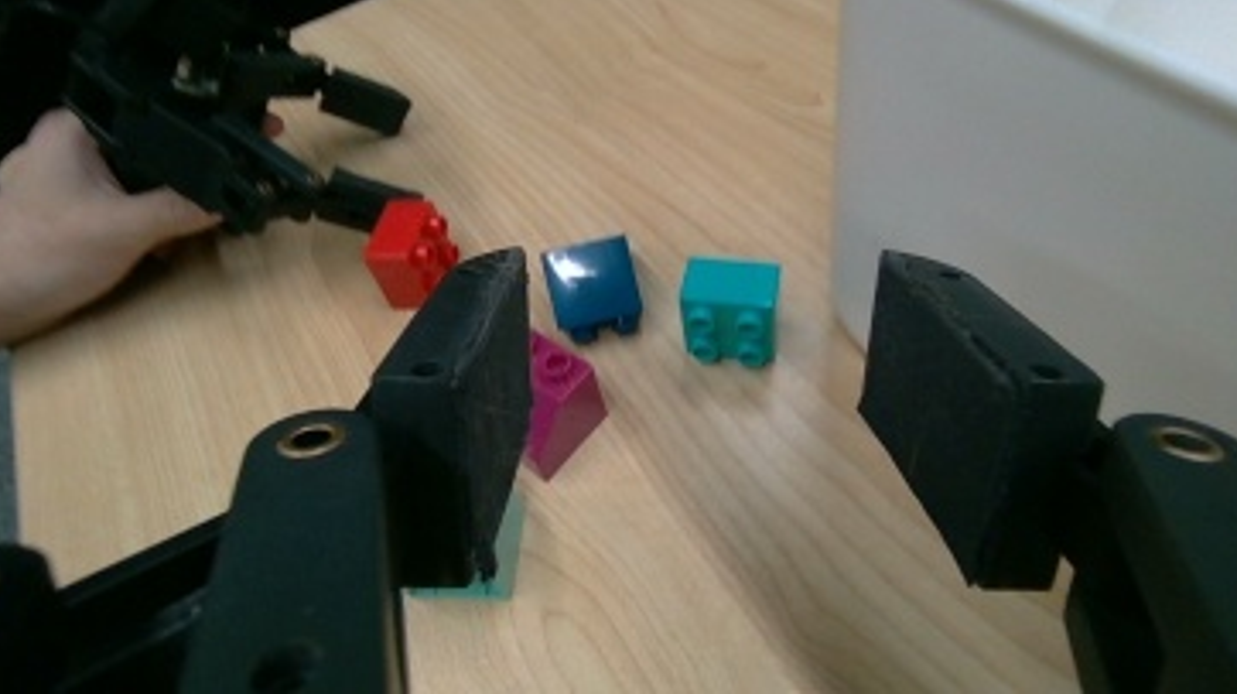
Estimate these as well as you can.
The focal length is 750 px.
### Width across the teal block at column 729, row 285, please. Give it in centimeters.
The true width of the teal block at column 729, row 285 is 3.1 centimeters.

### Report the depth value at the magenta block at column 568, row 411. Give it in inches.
The range from the camera to the magenta block at column 568, row 411 is 9.2 inches.

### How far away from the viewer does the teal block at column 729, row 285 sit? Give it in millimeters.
The range from the camera to the teal block at column 729, row 285 is 246 millimeters.

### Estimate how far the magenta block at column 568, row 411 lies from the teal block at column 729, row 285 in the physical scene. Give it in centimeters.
The straight-line distance between the teal block at column 729, row 285 and the magenta block at column 568, row 411 is 6.6 centimeters.

